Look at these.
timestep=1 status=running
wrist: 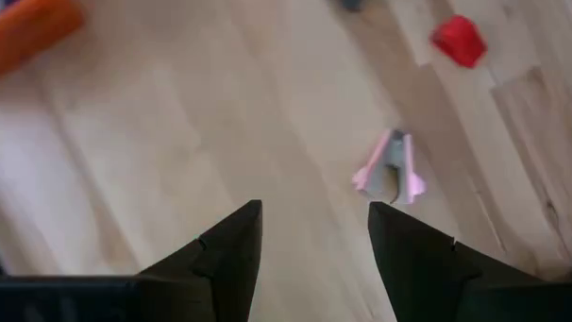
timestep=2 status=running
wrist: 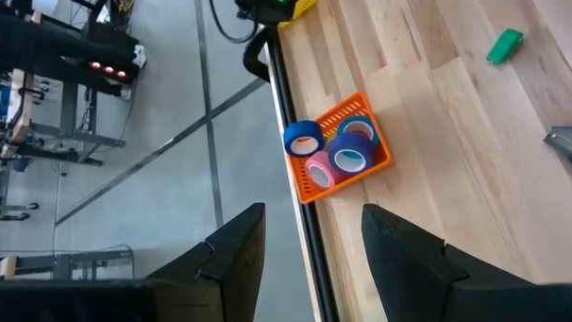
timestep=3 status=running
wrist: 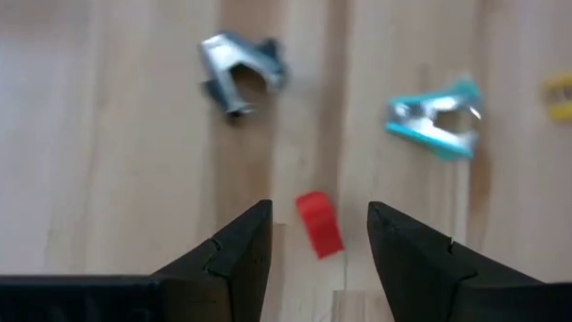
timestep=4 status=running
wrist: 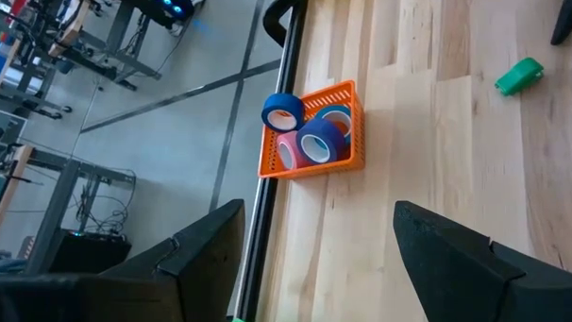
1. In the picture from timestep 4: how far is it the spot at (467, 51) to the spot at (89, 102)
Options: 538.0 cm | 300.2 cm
538.0 cm
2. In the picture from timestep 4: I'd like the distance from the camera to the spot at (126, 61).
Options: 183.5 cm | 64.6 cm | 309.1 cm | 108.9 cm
309.1 cm
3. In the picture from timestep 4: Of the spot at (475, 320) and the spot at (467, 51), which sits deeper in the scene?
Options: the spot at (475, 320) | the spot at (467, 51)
the spot at (467, 51)
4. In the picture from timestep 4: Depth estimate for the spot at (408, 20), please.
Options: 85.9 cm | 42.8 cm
42.8 cm
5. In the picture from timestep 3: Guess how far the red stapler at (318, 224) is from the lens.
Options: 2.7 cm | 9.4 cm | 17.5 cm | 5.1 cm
17.5 cm
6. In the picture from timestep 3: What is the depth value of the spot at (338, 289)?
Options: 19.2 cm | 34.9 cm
19.2 cm
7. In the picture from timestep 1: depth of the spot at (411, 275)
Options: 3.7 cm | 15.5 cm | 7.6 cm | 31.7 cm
7.6 cm
